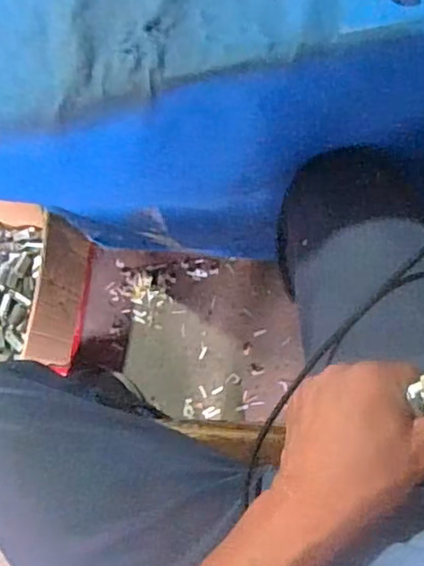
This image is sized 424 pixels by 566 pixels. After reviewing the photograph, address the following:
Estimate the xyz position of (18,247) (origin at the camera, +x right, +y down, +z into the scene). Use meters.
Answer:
(-0.327, -0.051, 1.064)

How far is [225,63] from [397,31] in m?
0.11

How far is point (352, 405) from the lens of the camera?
0.32m

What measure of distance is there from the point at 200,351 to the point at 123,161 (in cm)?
54.2

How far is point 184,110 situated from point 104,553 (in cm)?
32.4

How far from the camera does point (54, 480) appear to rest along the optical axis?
18.69 inches

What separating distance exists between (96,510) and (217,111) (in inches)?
12.29

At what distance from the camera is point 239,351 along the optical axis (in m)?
1.00

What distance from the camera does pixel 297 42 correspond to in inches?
15.71

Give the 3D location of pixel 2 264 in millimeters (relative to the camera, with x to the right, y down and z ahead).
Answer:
(-357, -23, 1069)

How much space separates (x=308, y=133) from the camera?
1.680 feet

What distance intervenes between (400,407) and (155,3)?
0.30 metres

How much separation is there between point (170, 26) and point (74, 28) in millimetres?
67

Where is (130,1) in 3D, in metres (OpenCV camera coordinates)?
(-0.051, -0.181, 0.424)

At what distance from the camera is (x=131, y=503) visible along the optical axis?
45.0 cm

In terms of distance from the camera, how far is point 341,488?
0.980 feet

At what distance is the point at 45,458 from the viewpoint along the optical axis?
48.7 cm

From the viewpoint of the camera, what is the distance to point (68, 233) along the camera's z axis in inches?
37.56
